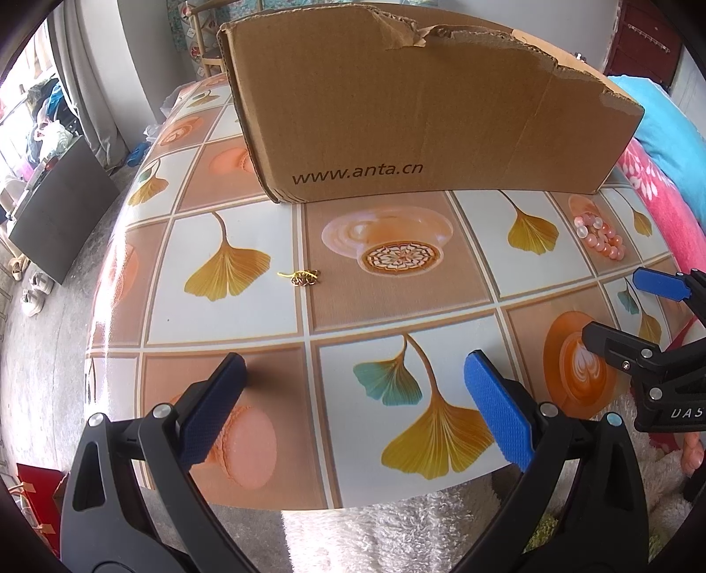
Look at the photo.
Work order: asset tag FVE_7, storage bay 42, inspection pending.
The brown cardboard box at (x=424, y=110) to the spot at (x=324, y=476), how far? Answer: 17.3 cm
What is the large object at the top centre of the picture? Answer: It is a brown cardboard box with a torn edge.
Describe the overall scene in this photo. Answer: A table with a tile-patterned covering of leaf and cup pictures stands in a lived-in room, seen between black gripper fingers with blue pads. A cardboard container sits at the far side of the table, with a small gold-coloured trinket and some pink beads in front of it. Shoes and household clutter are visible on the floor to the left.
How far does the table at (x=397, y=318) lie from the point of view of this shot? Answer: 12.6 cm
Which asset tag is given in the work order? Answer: The asset tag is FVE_7.
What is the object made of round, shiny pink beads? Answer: It looks like a beaded bracelet.
